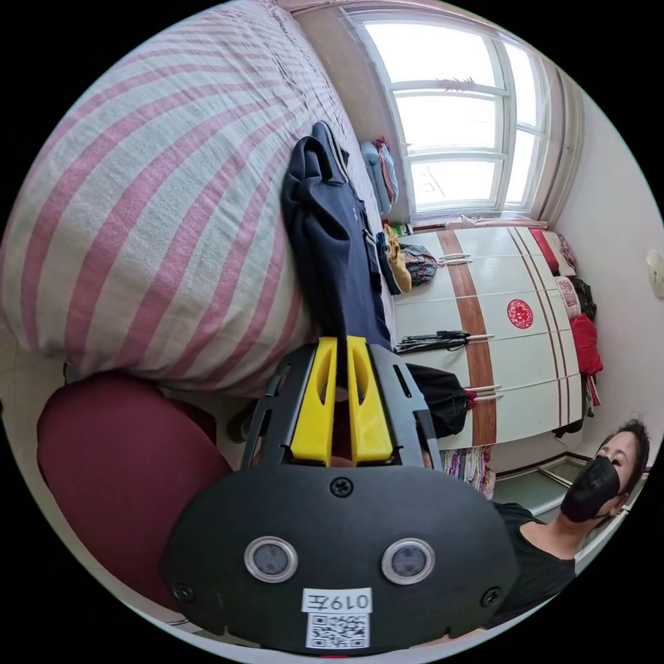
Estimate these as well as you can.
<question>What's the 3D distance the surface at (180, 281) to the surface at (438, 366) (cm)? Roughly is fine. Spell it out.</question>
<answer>Two hundred eighty centimetres.</answer>
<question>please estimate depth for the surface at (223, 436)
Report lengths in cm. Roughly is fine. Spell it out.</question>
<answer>Ninety-seven centimetres.</answer>
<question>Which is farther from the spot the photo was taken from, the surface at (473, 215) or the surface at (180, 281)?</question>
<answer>The surface at (473, 215).</answer>
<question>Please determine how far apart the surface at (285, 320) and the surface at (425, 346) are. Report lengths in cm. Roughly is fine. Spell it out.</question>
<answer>Two hundred sixty-five centimetres.</answer>
